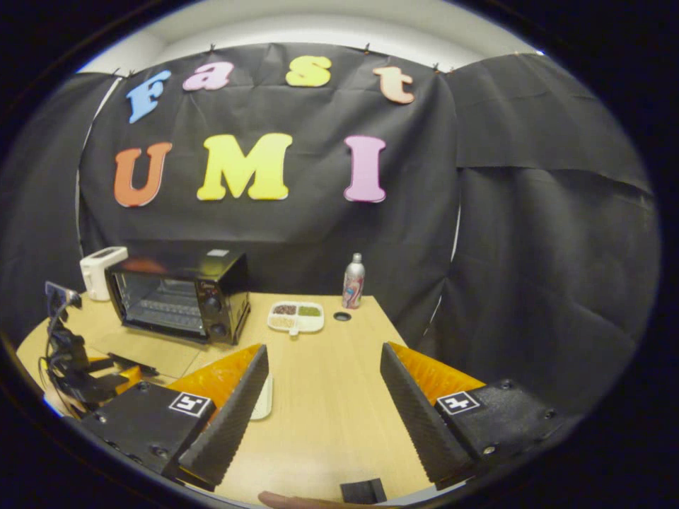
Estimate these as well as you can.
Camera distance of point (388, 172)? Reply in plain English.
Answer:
80.5 cm, roughly.
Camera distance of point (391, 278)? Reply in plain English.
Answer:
90.5 cm, roughly.
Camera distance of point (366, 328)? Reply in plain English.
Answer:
61.8 cm, roughly.
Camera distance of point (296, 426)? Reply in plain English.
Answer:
26.3 cm, roughly.
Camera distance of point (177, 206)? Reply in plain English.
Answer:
69.0 cm, roughly.
